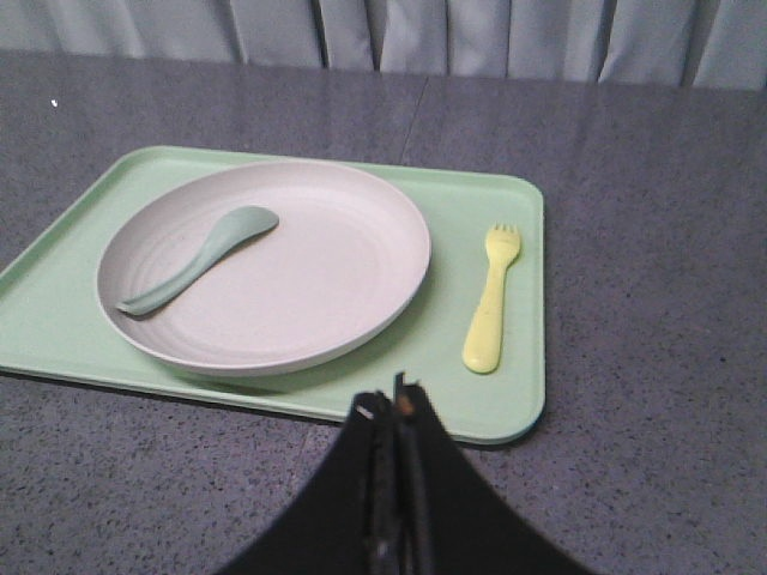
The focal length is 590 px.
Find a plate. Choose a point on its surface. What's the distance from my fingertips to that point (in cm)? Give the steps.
Where the fingertips would meet: at (394, 435), depth ≈ 11.7 cm
Plate: at (307, 292), depth ≈ 41.3 cm
Forward = object depth - fingertip depth = 41.3 - 11.7 = 29.6 cm
Right of the fingertips ≈ -5.4 cm
Down from the fingertips ≈ -1.8 cm
Total distance = √(forward² + right² + down²) = √(29.6² + (-5.4)² + (-1.8)²) = 30.1 cm
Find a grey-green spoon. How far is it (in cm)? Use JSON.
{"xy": [246, 222], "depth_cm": 45.3}
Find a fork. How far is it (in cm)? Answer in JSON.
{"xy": [501, 240], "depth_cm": 43.7}
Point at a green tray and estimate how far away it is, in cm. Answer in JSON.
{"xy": [56, 336], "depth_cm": 39.1}
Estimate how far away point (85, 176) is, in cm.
55.4
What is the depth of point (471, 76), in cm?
70.4
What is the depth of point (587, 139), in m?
0.578
